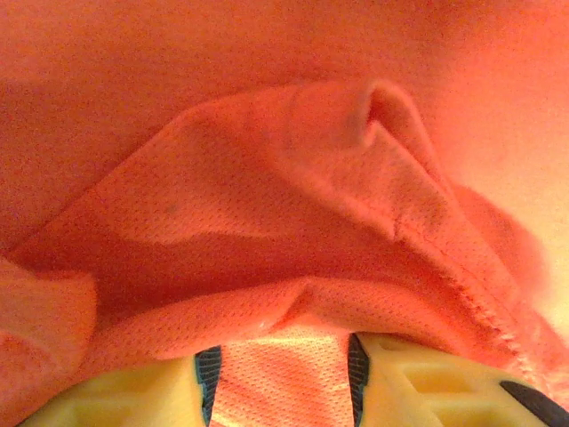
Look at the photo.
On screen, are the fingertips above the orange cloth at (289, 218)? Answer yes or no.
No.
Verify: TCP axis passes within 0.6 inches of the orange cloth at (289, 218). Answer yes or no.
No.
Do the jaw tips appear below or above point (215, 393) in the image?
Above.
